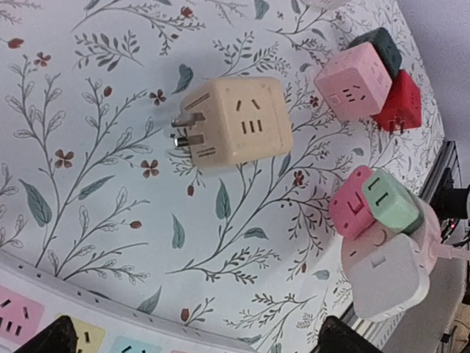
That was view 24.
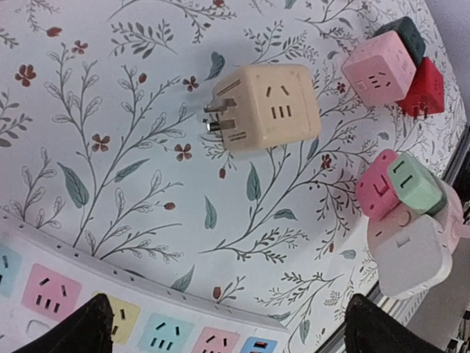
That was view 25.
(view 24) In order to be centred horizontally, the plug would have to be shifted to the left.
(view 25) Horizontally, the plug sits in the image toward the right.
